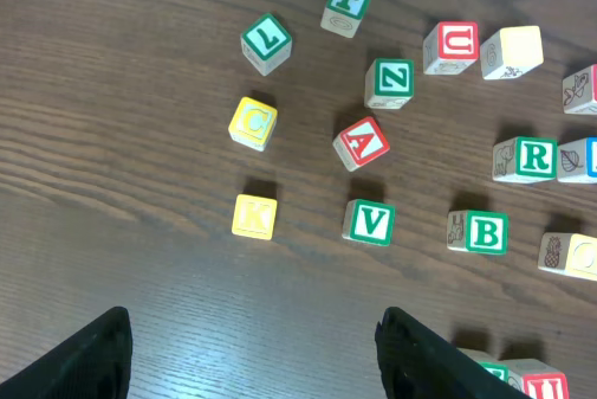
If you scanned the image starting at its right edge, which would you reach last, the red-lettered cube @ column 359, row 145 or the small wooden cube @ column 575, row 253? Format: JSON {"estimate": "the red-lettered cube"}
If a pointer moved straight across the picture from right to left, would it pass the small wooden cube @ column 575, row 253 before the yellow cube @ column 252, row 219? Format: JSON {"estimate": "yes"}
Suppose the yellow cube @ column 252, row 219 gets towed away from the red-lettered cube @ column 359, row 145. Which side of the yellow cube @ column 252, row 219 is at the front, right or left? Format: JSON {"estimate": "left"}
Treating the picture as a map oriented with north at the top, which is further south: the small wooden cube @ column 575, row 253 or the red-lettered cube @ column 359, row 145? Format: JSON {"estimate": "the small wooden cube"}
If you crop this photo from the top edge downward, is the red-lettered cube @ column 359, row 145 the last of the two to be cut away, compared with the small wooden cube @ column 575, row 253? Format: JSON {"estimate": "no"}
